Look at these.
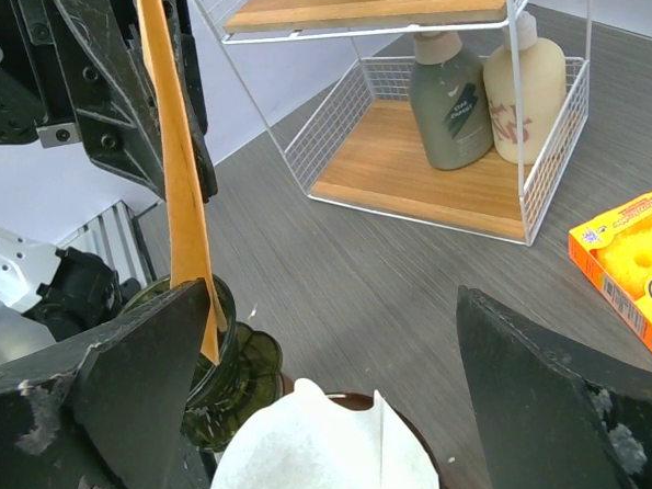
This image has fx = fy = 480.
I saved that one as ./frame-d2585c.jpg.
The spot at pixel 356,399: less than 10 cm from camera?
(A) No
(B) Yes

(A)

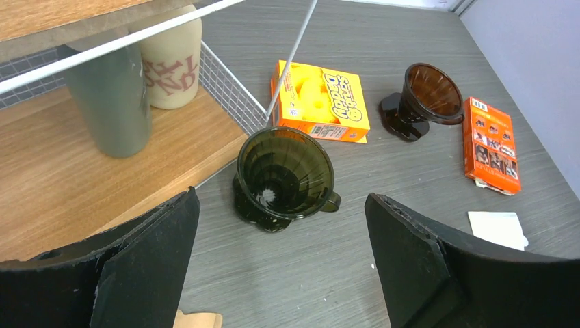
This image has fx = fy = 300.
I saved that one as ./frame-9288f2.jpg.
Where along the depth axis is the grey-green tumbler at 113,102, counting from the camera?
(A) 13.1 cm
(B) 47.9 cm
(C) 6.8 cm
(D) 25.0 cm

(D)

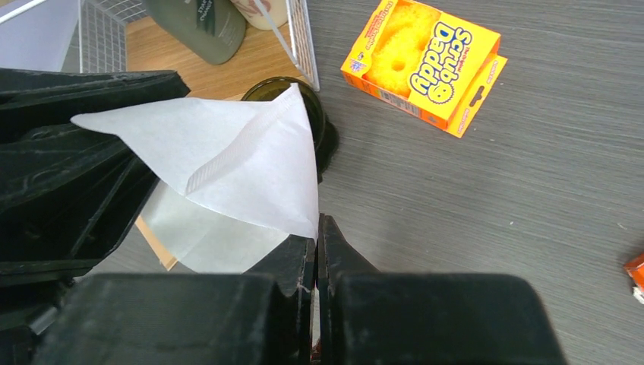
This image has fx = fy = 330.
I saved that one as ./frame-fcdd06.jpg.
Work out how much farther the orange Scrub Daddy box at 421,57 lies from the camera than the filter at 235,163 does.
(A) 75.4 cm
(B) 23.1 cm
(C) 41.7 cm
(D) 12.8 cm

(B)

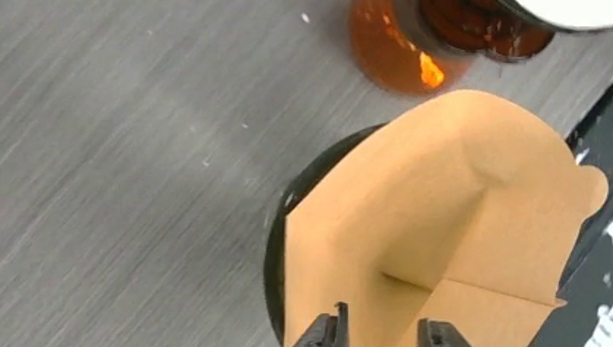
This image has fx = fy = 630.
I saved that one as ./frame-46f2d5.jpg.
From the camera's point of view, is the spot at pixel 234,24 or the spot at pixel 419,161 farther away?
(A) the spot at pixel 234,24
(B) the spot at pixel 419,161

(A)

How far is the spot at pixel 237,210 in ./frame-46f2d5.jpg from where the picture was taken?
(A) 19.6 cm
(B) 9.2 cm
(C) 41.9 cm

(C)

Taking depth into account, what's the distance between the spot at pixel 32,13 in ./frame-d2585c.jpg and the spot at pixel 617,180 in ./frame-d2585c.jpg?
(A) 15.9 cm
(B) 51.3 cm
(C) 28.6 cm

(B)

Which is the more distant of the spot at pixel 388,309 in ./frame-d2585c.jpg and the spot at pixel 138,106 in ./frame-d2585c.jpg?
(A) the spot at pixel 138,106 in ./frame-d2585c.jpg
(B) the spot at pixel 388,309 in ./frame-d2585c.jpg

(B)

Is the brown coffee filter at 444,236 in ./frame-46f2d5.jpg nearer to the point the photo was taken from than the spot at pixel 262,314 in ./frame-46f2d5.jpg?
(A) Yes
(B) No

(A)

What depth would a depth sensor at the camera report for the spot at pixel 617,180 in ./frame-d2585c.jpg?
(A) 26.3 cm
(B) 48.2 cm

(B)

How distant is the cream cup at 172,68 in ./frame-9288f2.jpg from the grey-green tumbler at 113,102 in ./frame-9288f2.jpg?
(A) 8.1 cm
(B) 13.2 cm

(A)

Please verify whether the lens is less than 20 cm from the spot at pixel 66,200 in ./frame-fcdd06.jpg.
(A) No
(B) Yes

(B)

